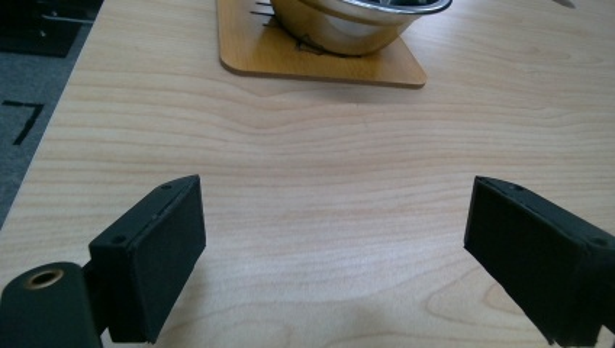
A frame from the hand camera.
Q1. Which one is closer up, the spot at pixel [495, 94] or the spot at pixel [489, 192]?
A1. The nearer one is the spot at pixel [489, 192].

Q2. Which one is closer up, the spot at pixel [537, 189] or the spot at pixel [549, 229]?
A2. The nearer one is the spot at pixel [549, 229].

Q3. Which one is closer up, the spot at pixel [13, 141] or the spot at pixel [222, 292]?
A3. The nearer one is the spot at pixel [222, 292].

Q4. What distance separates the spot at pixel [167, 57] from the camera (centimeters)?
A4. Close to 17.5 cm.

